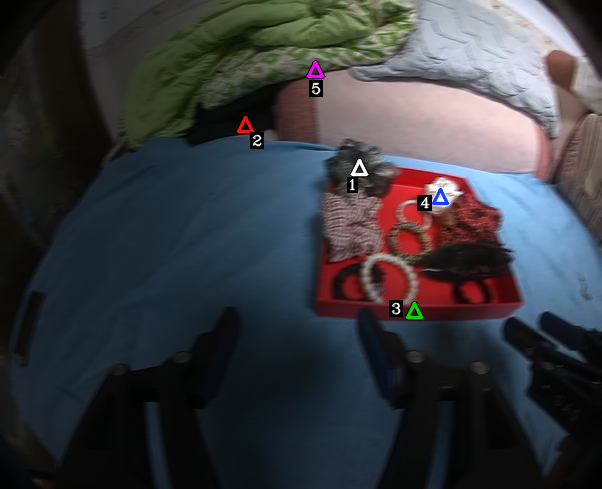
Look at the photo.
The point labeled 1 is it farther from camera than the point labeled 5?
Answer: no
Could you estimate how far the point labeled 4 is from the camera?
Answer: I'd estimate 26.8 centimeters.
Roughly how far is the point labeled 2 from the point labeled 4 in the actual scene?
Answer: Close to 47.6 centimeters.
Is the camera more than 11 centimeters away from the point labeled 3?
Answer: yes
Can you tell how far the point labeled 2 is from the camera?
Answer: It's about 51.1 centimeters away.
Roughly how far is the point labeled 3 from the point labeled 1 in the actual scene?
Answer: They're about 19.3 centimeters apart.
